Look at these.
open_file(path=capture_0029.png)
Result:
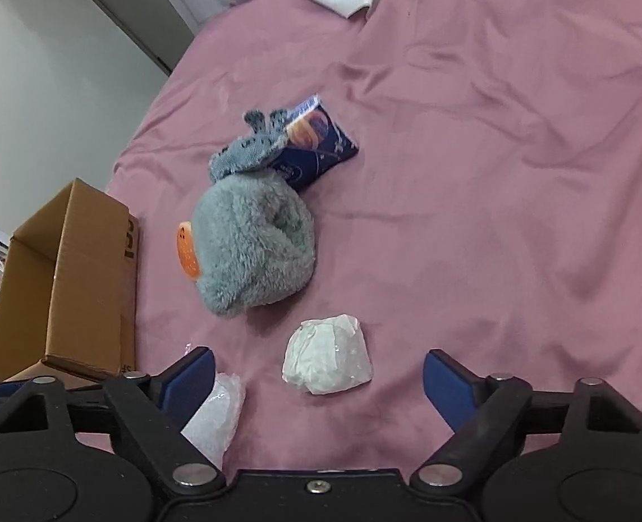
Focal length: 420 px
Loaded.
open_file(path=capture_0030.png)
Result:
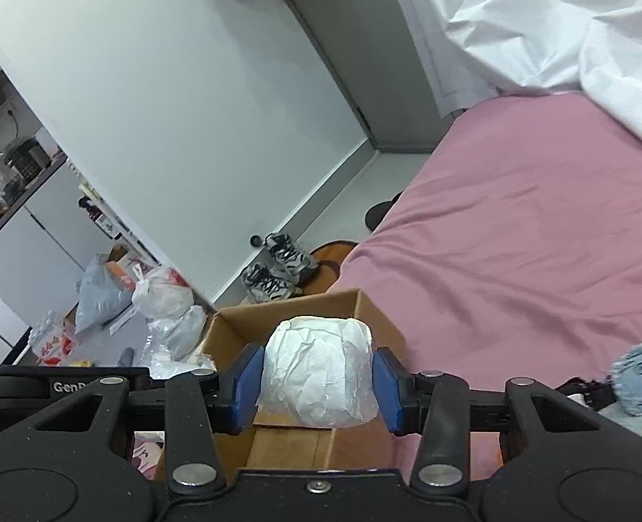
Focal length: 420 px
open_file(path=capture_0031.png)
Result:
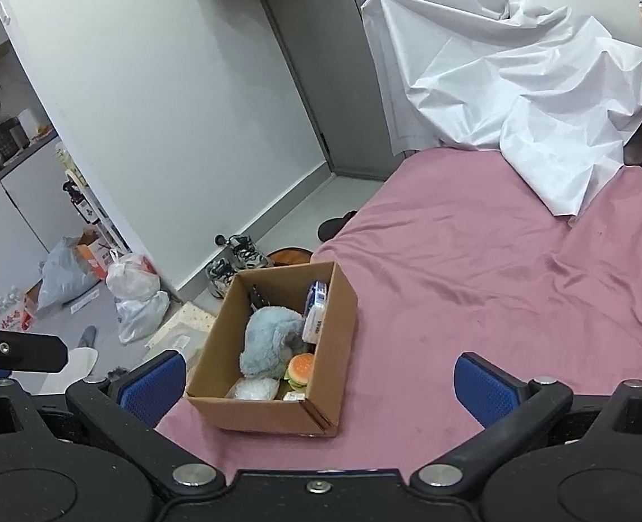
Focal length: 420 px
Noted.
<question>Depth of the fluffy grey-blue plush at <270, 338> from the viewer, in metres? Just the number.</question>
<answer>0.494</answer>
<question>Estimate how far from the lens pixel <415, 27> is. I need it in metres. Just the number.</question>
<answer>0.812</answer>
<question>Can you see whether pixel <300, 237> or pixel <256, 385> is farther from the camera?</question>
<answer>pixel <300, 237></answer>
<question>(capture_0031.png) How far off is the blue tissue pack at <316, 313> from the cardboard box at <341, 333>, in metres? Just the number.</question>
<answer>0.040</answer>
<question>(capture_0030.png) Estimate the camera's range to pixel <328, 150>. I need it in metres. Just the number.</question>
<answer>1.606</answer>
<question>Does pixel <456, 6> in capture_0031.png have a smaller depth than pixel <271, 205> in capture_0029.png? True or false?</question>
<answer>False</answer>
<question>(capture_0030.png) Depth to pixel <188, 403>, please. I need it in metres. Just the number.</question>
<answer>0.080</answer>
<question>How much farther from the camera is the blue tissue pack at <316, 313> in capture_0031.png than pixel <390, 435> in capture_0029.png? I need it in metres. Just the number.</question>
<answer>0.292</answer>
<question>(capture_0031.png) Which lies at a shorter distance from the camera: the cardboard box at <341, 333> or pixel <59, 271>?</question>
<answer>cardboard box at <341, 333></answer>
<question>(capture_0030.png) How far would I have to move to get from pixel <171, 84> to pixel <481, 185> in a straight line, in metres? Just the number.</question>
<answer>1.103</answer>
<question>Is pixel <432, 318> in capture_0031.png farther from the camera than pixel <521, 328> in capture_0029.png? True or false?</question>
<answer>True</answer>
